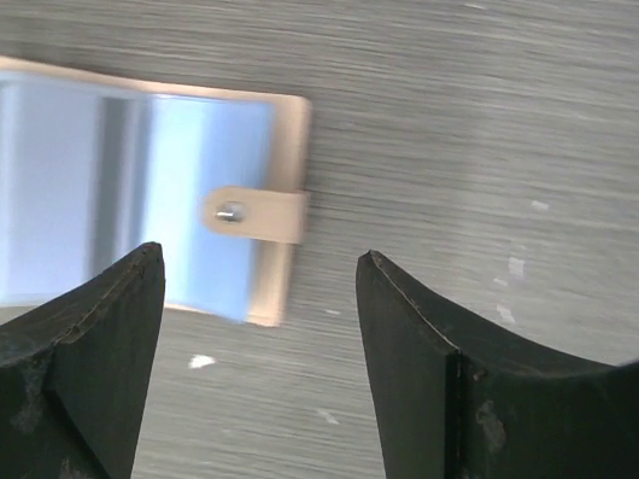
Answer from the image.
Prompt: camera to the card holder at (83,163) distance pls
[A] 0.442 meters
[B] 0.221 meters
[C] 0.312 meters
Response: B

Prompt: camera to the beige strap distance pls
[A] 0.215 meters
[B] 0.471 meters
[C] 0.318 meters
[D] 0.697 meters
Response: A

Prompt: How much left-right adjustment before the fingers are lined up with the beige strap? I need it in m.
Response: 0.005 meters left

Prompt: can u tell if the card holder is left or right of gripper
[A] left
[B] right
Response: A

